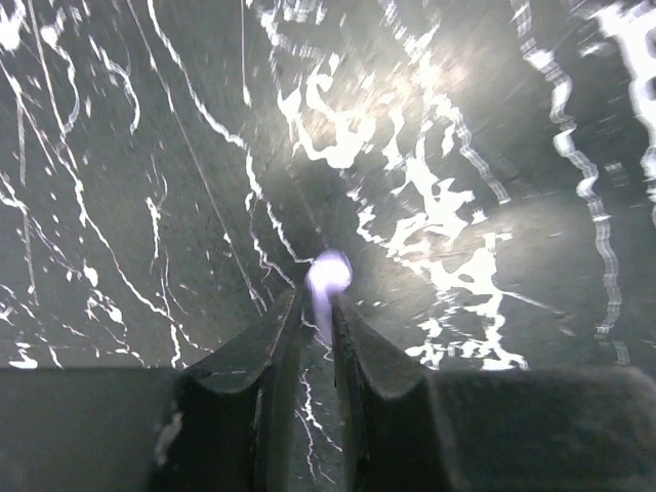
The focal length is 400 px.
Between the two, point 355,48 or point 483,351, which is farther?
point 483,351

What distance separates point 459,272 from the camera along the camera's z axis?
18.7 centimetres

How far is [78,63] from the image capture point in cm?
17.2

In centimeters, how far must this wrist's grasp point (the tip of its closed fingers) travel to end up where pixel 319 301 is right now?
4.2

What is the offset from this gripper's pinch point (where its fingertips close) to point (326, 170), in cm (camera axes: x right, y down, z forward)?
(0.4, -5.3, 2.9)

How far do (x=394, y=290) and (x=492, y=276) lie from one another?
4.6 centimetres

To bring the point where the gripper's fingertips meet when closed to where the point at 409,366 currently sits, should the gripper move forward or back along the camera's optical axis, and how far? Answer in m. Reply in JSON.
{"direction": "back", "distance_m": 0.066}

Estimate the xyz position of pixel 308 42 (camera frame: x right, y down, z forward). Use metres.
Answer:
(-0.005, -0.087, 0.168)

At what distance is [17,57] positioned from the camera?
0.17 meters

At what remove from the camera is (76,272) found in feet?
0.63

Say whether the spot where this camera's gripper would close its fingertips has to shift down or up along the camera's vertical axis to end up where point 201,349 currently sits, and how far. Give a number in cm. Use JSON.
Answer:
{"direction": "down", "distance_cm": 3.1}

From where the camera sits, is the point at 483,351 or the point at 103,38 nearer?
the point at 103,38

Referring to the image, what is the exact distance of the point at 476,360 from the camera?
19.6 centimetres

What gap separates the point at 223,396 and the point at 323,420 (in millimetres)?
178

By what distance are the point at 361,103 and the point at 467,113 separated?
0.151ft

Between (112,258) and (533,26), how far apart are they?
0.21 m

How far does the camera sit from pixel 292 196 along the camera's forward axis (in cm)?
18.2

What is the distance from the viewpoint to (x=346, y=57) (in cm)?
16.9

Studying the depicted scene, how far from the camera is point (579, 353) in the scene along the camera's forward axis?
19.4 cm

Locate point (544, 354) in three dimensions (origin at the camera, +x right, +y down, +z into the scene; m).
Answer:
(0.109, 0.051, 0.194)

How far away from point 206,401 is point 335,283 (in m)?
0.15

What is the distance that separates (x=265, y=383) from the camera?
0.221 feet

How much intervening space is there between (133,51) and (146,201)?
6.4 cm

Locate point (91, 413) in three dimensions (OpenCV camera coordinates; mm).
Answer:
(-18, 13, 32)
